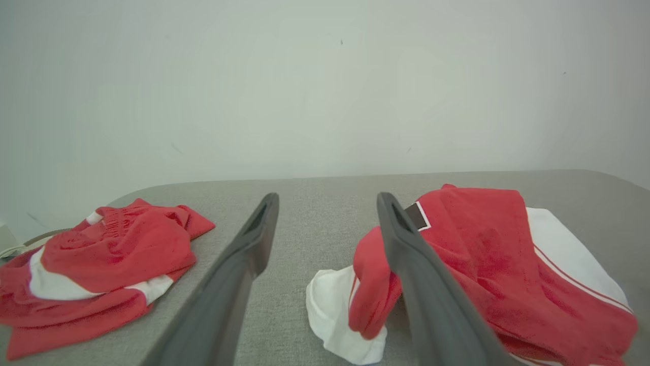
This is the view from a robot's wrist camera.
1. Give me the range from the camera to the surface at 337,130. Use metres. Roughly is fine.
0.58
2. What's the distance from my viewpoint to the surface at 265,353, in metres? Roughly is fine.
0.18
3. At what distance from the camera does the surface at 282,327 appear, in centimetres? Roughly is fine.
20
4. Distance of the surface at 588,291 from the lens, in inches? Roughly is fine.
8
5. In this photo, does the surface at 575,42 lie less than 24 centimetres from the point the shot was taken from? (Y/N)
N
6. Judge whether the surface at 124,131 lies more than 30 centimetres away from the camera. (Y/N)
Y
